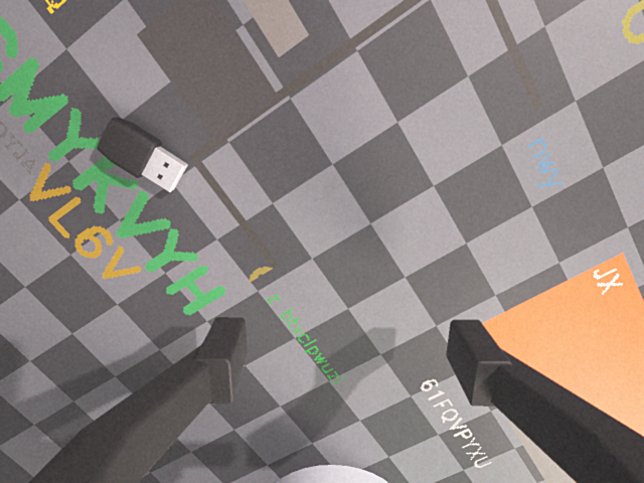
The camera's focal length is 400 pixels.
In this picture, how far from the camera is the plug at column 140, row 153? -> Approximately 143 mm.
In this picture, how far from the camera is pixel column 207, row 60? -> Approximately 140 mm.
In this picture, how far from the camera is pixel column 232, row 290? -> Approximately 172 mm.
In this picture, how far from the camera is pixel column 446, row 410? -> Approximately 192 mm.
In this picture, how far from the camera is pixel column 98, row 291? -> Approximately 173 mm.
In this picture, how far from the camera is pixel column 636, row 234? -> Approximately 159 mm.
